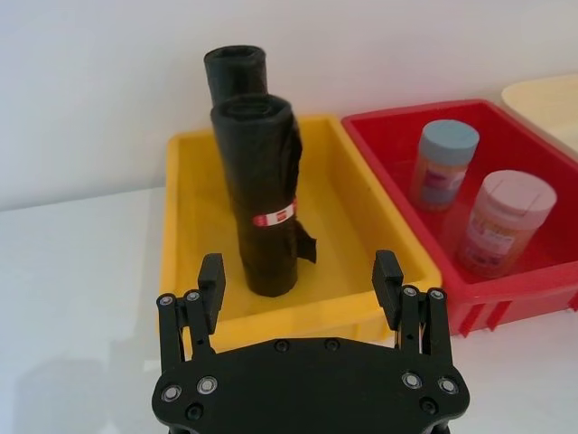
Q1. What is the real-world size of the white-lidded jar @ column 515, row 201 at its longest? No need to be exact.
A1. Approx. 0.09 m.

Q2. What's the distance from my viewpoint to the white-lidded jar @ column 515, row 201? No need to be exact.
A2. Approx. 0.26 m.

Q3. Give the depth of the plain black roll @ column 256, row 126 relative to the camera. No need to be exact.
A3. Approx. 0.19 m.

